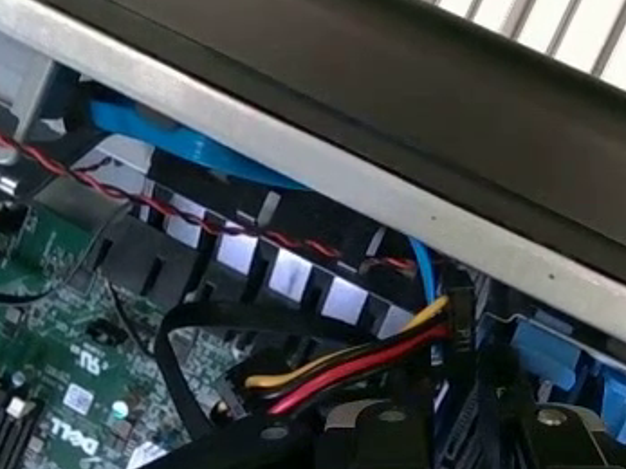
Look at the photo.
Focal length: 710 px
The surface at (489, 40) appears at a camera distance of 6.0 in.
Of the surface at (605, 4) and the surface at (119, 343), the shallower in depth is the surface at (605, 4).
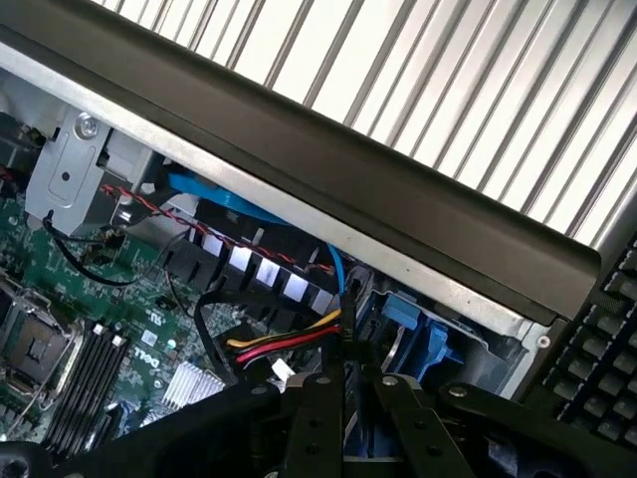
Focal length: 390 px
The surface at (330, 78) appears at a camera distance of 13.4 in.
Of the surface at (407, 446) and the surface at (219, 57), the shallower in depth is the surface at (407, 446).
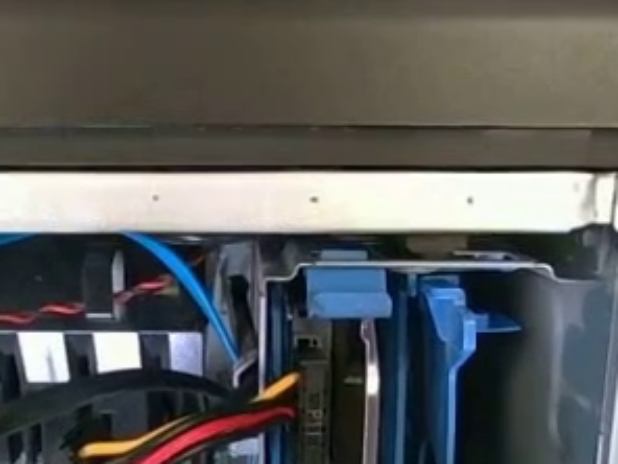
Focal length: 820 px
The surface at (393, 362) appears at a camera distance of 8.3 in.
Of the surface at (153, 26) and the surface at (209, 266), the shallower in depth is the surface at (153, 26).
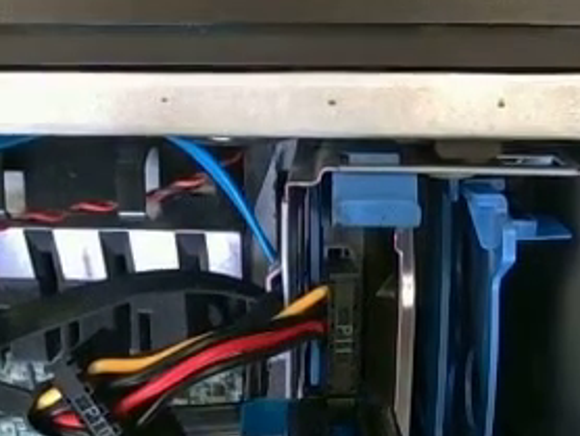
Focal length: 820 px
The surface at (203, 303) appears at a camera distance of 9.1 in.
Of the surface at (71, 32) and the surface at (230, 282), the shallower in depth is the surface at (71, 32).
